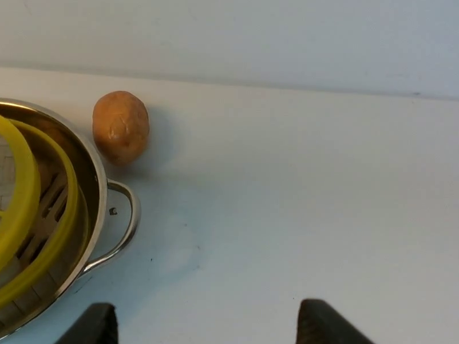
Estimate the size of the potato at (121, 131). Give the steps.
Physical size ≈ 8.2 cm
Edge pixels: (121, 91), (121, 165)
Size in the image = 165 − 91 = 74 px
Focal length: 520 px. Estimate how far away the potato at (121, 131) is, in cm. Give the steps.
Distance from the camera = focal length × physical size ÷ size in the image = 520 × 8.2 ÷ 74 = 57.6 cm
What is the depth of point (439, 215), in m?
0.542
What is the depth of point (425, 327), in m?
0.478
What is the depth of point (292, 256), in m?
0.519
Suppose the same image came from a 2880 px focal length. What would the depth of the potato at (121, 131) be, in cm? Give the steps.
Distance from the camera = focal length × physical size ÷ size in the image = 2880 × 8.2 ÷ 74 = 319.1 cm
